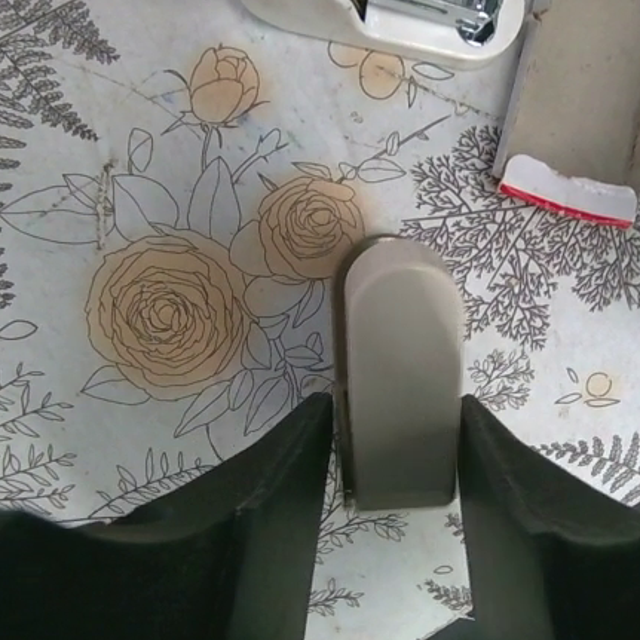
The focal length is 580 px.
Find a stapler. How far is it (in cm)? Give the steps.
Position in the image: (452, 18)
Edge pixels: (263, 20), (523, 20)
Size in pixels = 523 - 263 = 260 px
True size: about 6.3 cm
Depth = focal length * true size / size in pixels = 580 * 6.3 / 260 = 14.1 cm
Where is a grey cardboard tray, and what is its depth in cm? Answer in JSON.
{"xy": [603, 28], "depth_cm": 15.0}
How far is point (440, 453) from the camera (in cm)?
12.6
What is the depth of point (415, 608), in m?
0.162
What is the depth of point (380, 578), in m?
0.159
